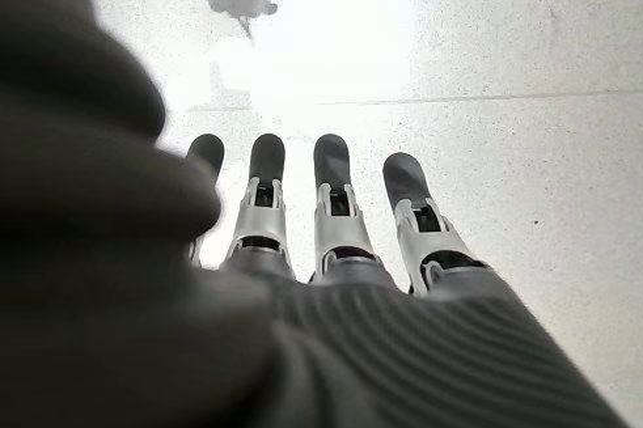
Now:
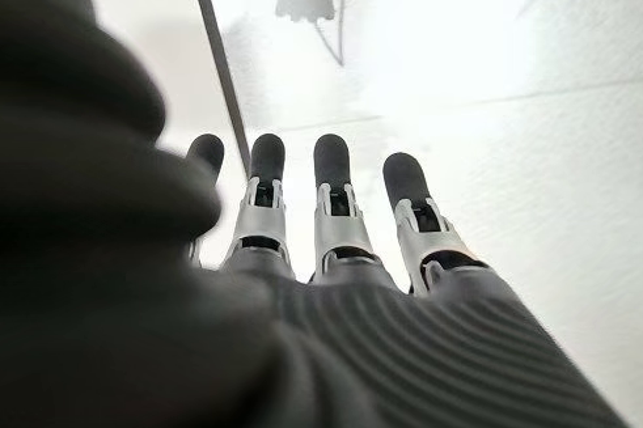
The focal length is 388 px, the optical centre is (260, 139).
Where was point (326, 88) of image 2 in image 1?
[196, 71]
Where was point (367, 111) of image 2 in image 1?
[234, 100]
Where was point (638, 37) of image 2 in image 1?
[463, 60]
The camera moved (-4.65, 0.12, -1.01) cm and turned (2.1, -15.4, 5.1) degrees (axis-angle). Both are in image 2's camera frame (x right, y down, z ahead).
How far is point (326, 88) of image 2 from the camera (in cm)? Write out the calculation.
Same point in image 1: (196, 71)
Lens distortion: small
Corrected for the turn = (196, 71) rotated by (-2.1, 15.4, -5.1) degrees = (296, 87)
Shift in x = 296 - 326 = -30 px
Pixels from centre = 296 - 260 = 36 px
Depth = (focal length × move right - pixels from centre × move ahead) / shift = (388 × (-4.65) - 36 × (-1.01)) / (-30) = (-1804.2 - (-36.36)) / (-30) = -1767.84 / (-30) = 58.9 cm
